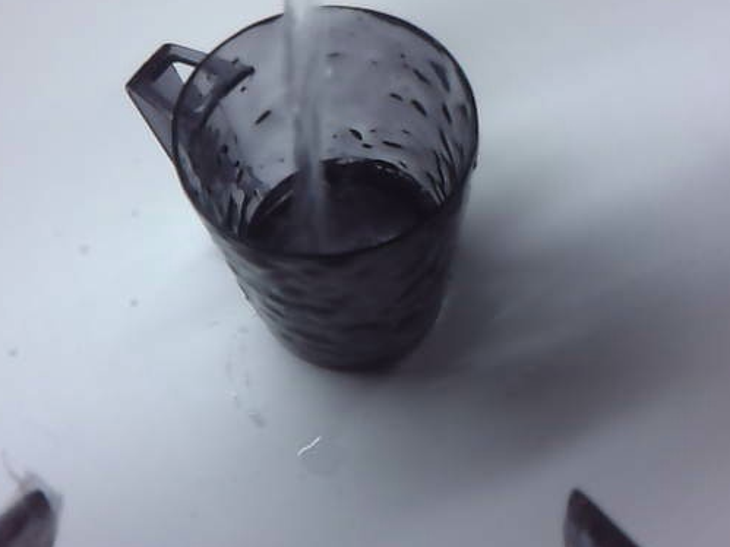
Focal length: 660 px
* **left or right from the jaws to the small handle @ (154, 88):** left
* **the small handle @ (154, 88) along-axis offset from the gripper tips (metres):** 0.123
